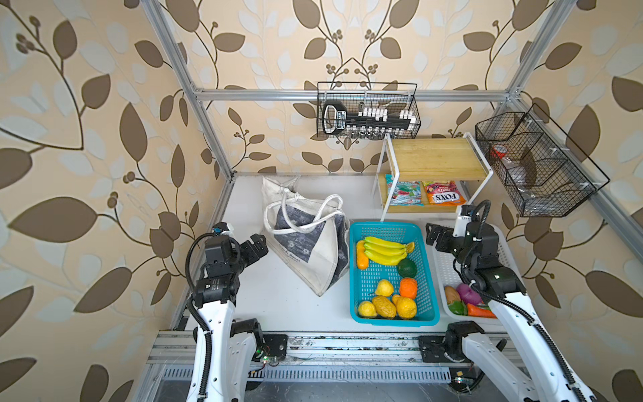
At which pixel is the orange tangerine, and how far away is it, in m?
(408, 287), 0.818 m
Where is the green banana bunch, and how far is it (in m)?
(379, 251), 0.916 m
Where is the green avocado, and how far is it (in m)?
(407, 268), 0.854 m
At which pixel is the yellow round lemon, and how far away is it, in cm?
(406, 307), 77.5 cm
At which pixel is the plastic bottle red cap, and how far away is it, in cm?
(515, 173), 72.6 cm
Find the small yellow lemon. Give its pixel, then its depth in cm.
(366, 309), 78.1 cm
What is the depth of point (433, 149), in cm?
84.6
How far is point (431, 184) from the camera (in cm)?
93.6
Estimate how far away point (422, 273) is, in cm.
82.6
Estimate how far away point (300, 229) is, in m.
0.751
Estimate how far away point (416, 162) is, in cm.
80.5
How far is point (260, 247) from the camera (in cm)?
70.5
